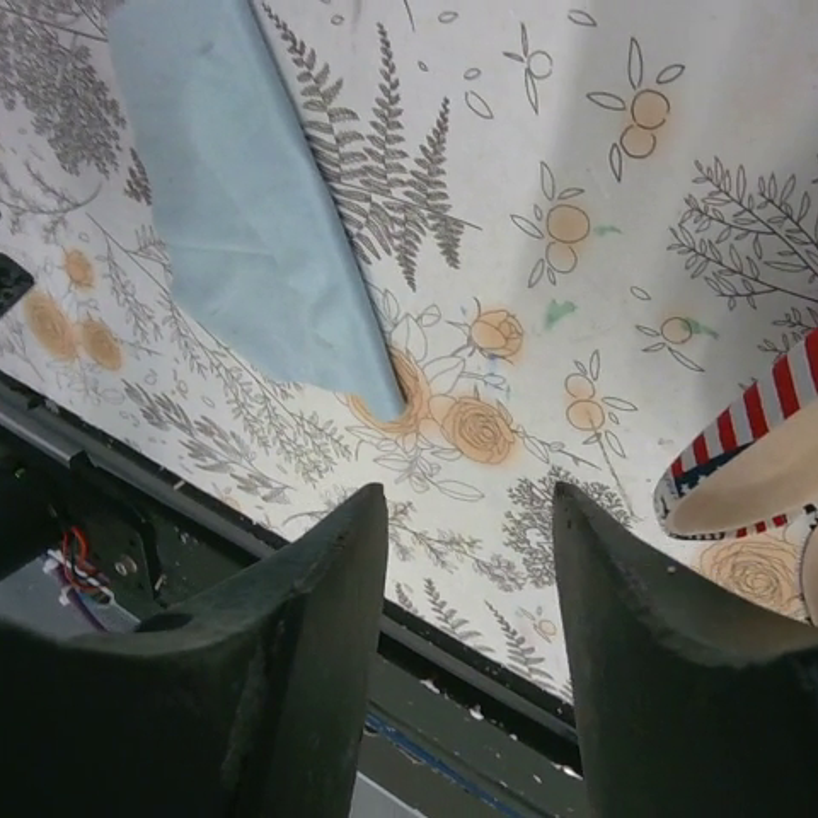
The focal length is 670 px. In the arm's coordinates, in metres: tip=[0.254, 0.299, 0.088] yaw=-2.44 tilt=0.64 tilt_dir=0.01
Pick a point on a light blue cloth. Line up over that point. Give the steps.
Light blue cloth: pixel (264, 264)
Spot straight below the gripper: (591, 378)
Gap right in the image: about -0.128 m
Gap up in the image: about 0.022 m
Image right, in the arm's axes = (cos(yaw), sin(yaw)) = (cos(-2.44), sin(-2.44)) = (-0.764, -0.645)
Image up, in the arm's axes = (-sin(yaw), cos(yaw)) = (0.645, -0.764)
Move = gap right * image right + gap up * image up = -0.128 * (-0.764, -0.645) + 0.022 * (0.645, -0.764) = (0.112, 0.066) m
Goal = tip + move = (0.254, 0.299) + (0.112, 0.066) = (0.366, 0.365) m
Length of the move = sqrt(0.112^2 + 0.066^2) = 0.130 m
Lined up already (within 0.02 m)? 0.130 >= 0.02, so no
